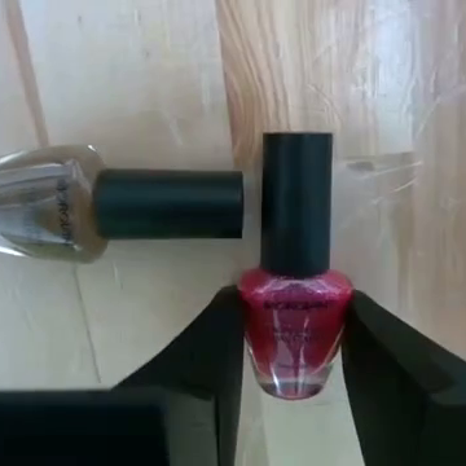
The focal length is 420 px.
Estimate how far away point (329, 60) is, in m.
0.088
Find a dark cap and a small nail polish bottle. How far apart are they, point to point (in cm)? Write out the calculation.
Dark cap: at (297, 150), depth ~ 8.5 cm
Small nail polish bottle: at (40, 205), depth ~ 8.5 cm
Difference across the image ~ 5.3 cm
Depth difference = 8.5 - 8.5 = 0.0 cm
Distance = sqrt(difference across the image**2 + depth difference**2) = sqrt(5.3**2 + 0.0**2) = 5.3 cm
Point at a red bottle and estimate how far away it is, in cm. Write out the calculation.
Pixel: (297, 293)
Opposite edges: (275, 134), (309, 396)
Span in pixels = sqrt((309 - 275)**2 + (396 - 134)**2) = 264 px
Actual span ~ 5.8 cm
Depth = focal length * actual span / span in pixels = 420 * 5.8 / 264 = 9.2 cm
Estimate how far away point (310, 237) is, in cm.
8.8
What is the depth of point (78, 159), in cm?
8.7
